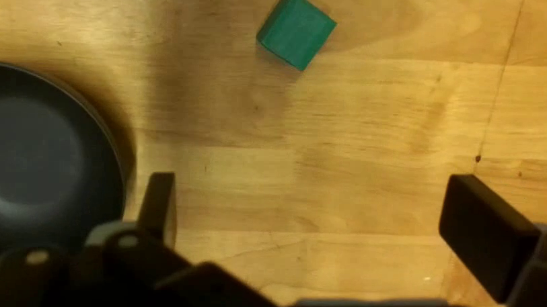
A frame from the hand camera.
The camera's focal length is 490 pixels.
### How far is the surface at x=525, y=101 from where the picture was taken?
In this image, the depth of the surface at x=525, y=101 is roughly 41.1 centimeters.

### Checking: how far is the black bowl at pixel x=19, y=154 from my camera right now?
The range from the camera to the black bowl at pixel x=19, y=154 is 36.8 centimeters.

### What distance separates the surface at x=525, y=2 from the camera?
From where the picture was taken, the surface at x=525, y=2 is about 38.6 centimeters away.

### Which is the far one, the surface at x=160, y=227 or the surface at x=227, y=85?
Of the surface at x=160, y=227 and the surface at x=227, y=85, the camera is farther from the surface at x=227, y=85.

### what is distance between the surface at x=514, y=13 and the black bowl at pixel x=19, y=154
The straight-line distance between the surface at x=514, y=13 and the black bowl at pixel x=19, y=154 is 38.8 centimeters.

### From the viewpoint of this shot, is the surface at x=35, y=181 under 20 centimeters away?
Nope

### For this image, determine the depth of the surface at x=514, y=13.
Seen from the camera, the surface at x=514, y=13 lies at a depth of 38.7 centimeters.

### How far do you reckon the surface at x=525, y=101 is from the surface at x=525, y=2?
The real-world distance between the surface at x=525, y=101 and the surface at x=525, y=2 is approximately 7.5 centimeters.

